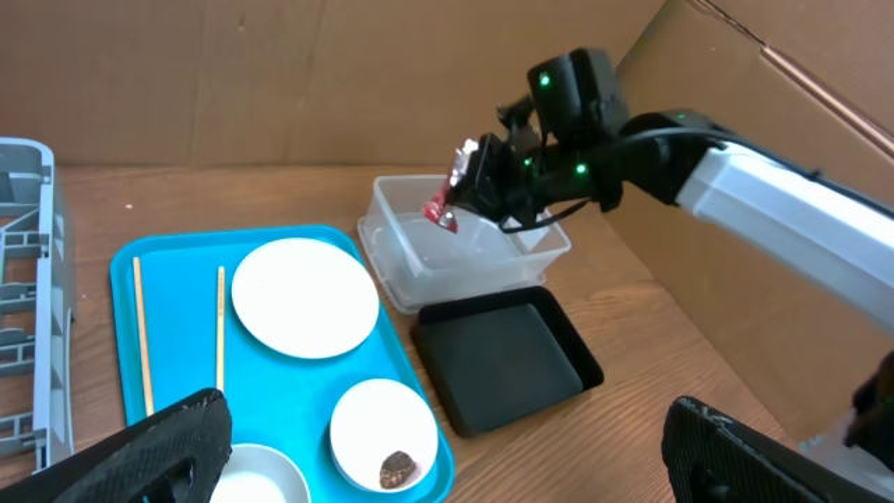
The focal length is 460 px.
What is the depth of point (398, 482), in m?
0.47
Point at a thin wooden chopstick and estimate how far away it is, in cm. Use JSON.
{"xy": [137, 271], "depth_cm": 52.5}
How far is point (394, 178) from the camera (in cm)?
68.8
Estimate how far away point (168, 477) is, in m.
0.08
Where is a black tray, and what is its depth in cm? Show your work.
Pixel: (504, 354)
Edges: (483, 296), (531, 412)
Apparent size = √((531 - 483)² + (412 - 296)²) = 126 px
True size ≈ 18.4 cm
Distance from the camera = focal length · true size / apparent size = 460 · 18.4 / 126 = 67.2 cm
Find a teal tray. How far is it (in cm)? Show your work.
Pixel: (284, 390)
Edges: (122, 380), (409, 360)
Apparent size = √((409 - 122)² + (380 - 360)²) = 288 px
True size ≈ 31.0 cm
Distance from the camera = focal length · true size / apparent size = 460 · 31.0 / 288 = 49.5 cm
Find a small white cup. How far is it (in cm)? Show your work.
Pixel: (383, 425)
Edges: (330, 435), (437, 435)
Apparent size = 437 - 330 = 107 px
True size ≈ 11.8 cm
Distance from the camera = focal length · true size / apparent size = 460 · 11.8 / 107 = 50.7 cm
